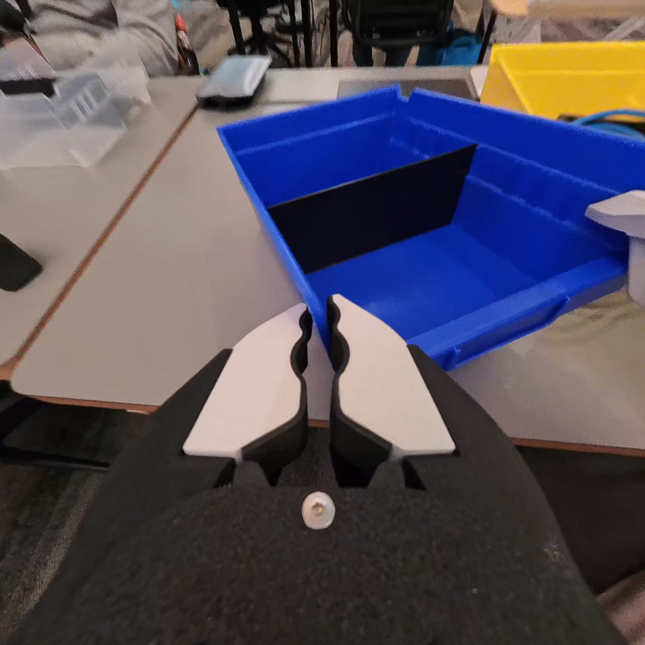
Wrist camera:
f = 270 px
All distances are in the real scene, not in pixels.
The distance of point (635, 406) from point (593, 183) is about 178 mm.
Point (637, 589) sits 200 mm from the camera.
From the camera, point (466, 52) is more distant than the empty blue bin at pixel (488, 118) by 1549 mm.
